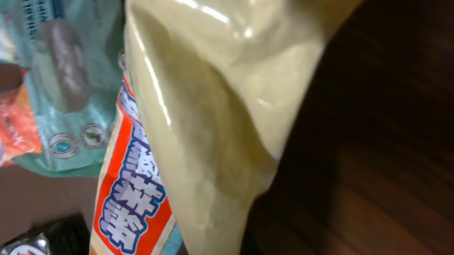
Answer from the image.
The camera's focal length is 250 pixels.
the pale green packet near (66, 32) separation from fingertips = 4.5 in.
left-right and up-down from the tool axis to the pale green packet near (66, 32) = Left 2.8 in; up 2.6 in.
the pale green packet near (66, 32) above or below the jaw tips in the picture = Above.
